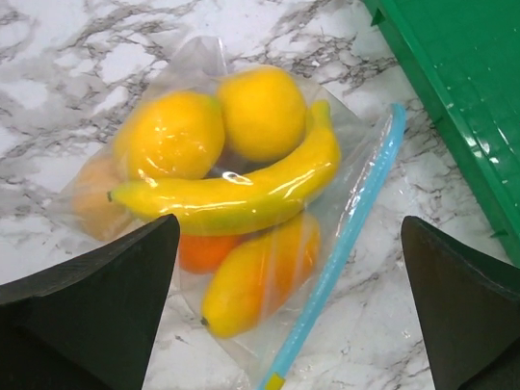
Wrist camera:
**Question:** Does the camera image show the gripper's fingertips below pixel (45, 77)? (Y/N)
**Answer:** Y

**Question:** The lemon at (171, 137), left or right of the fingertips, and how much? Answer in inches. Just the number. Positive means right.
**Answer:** -3.1

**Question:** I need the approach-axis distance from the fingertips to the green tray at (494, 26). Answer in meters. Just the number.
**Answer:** 0.310

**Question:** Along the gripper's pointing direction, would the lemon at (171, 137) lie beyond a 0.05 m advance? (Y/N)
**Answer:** Y

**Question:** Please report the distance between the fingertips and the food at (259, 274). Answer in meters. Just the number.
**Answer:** 0.136

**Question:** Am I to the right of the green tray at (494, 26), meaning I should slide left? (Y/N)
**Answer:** N

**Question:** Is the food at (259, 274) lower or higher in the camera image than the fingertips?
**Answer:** lower

